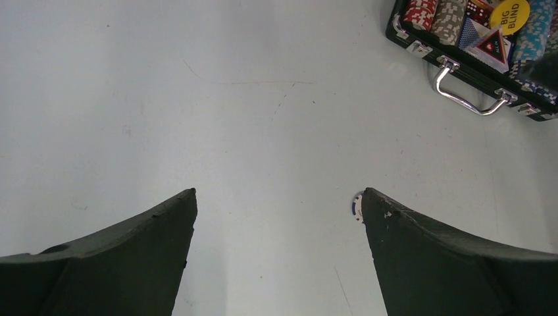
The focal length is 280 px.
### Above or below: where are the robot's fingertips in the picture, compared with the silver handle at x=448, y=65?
Below.

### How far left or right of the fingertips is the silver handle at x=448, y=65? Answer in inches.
Right: 9.3 inches.

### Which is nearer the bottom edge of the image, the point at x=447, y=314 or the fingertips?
The point at x=447, y=314.

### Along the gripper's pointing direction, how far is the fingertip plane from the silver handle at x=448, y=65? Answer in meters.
~0.271 meters.

